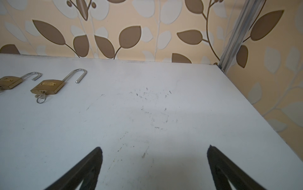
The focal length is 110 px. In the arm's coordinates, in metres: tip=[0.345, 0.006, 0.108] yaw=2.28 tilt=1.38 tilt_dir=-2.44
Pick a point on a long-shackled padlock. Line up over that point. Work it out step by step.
Long-shackled padlock: pixel (47, 87)
Where the gripper would land: (150, 186)
Offset right in the picture ≈ -0.283 m
Offset up in the picture ≈ 0.192 m
Picture right, in the arm's axes = (cos(yaw), sin(yaw)) = (cos(2.28), sin(2.28)) = (-0.651, 0.759)
Picture up, in the arm's axes = (-sin(yaw), cos(yaw)) = (-0.759, -0.651)
Move = offset right · picture right + offset up · picture up = -0.283 · (-0.651, 0.759) + 0.192 · (-0.759, -0.651) = (0.039, -0.340) m
Goal = tip + move = (0.345, 0.006) + (0.039, -0.340) = (0.384, -0.334) m
Distance to move = √(0.039² + (-0.340)²) = 0.342 m
Lined up before the move (within 0.02 m)? 0.342 ≥ 0.02, so no
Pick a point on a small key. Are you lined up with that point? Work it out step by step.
Small key: pixel (40, 98)
Where the gripper would land: (150, 186)
Offset right in the picture ≈ -0.287 m
Offset up in the picture ≈ 0.166 m
Picture right, in the arm's axes = (cos(yaw), sin(yaw)) = (cos(2.28), sin(2.28)) = (-0.651, 0.759)
Picture up, in the arm's axes = (-sin(yaw), cos(yaw)) = (-0.759, -0.651)
Move = offset right · picture right + offset up · picture up = -0.287 · (-0.651, 0.759) + 0.166 · (-0.759, -0.651) = (0.061, -0.326) m
Goal = tip + move = (0.345, 0.006) + (0.061, -0.326) = (0.406, -0.320) m
Distance to move = √(0.061² + (-0.326)²) = 0.332 m
Lined up (within 0.02 m)? 0.332 ≥ 0.02, so no
